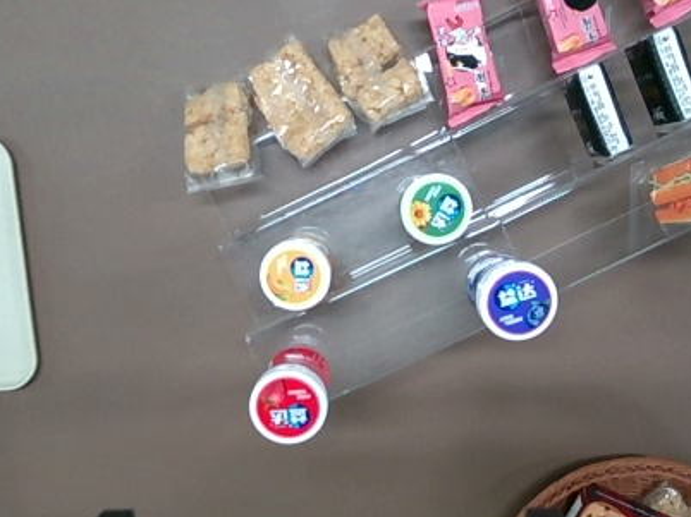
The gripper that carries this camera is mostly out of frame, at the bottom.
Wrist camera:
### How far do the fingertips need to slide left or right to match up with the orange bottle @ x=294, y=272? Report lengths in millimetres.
Roughly 58 mm to the left.

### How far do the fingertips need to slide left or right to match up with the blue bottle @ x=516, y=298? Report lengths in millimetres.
Roughly 103 mm to the right.

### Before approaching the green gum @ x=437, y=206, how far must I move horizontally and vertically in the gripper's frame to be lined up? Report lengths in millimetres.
It's 53 mm to the right and 69 mm up in the gripper's frame.

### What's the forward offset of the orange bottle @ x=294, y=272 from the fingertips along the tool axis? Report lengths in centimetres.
36.7 cm ahead.

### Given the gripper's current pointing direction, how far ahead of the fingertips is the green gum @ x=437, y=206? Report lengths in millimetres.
Close to 372 mm.

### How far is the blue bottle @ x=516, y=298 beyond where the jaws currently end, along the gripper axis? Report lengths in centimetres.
30.9 cm more.

